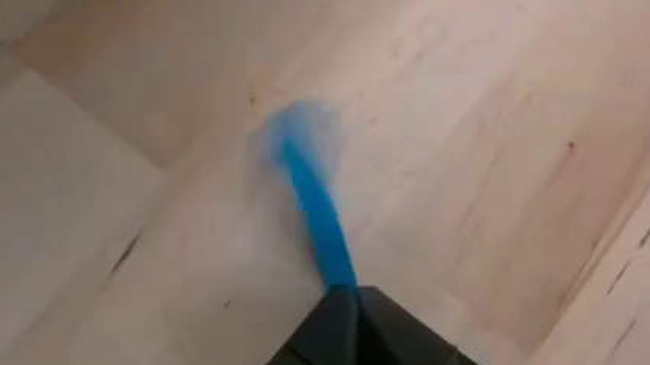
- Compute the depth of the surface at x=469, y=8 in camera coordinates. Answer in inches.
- 5.2 inches.
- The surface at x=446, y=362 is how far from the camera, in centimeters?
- 6.9 centimeters.
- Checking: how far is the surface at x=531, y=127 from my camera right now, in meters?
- 0.126 meters.
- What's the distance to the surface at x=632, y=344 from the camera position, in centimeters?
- 11.6 centimeters.
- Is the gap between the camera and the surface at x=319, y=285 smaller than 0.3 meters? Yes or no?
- Yes.
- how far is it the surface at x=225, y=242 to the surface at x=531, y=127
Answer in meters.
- 0.079 meters.
